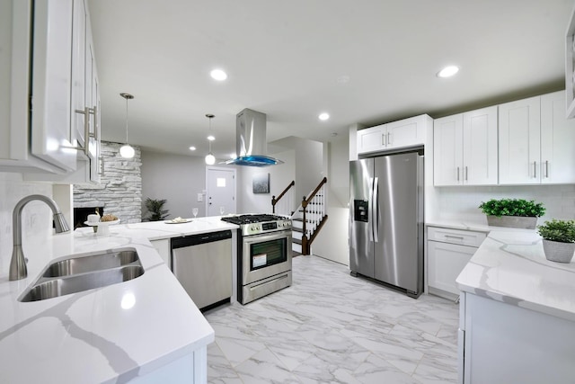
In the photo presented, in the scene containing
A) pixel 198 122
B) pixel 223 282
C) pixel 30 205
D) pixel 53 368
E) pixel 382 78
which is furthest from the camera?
pixel 198 122

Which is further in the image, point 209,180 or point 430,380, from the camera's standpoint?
point 209,180

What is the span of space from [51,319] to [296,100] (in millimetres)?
2490

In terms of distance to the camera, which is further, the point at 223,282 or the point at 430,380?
the point at 223,282

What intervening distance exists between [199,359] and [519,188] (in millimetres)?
3545

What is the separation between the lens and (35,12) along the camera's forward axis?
0.45m

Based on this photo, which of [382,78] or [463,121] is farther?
[463,121]

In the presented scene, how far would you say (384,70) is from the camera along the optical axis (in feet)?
6.21

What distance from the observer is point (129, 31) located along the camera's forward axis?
145 cm

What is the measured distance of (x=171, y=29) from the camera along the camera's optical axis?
1.43 metres

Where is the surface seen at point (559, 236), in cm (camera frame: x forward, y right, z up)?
(120, 151, -25)

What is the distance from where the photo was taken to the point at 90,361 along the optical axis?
51cm

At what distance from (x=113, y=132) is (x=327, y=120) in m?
3.89

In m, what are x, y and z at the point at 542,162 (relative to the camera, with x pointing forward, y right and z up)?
(2.15, 2.55, 0.30)

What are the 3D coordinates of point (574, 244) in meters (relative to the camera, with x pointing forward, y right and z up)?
(1.17, 1.56, -0.28)

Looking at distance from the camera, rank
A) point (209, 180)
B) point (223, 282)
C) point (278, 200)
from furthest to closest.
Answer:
point (209, 180)
point (278, 200)
point (223, 282)

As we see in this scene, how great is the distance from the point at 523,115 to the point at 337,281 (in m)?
2.85

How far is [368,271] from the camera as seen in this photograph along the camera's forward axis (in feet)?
9.98

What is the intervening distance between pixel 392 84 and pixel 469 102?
1.22 m

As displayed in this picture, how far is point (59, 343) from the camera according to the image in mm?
569

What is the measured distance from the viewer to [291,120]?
3.21 meters

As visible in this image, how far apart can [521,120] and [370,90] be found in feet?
5.25

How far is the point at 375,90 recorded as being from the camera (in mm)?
2266
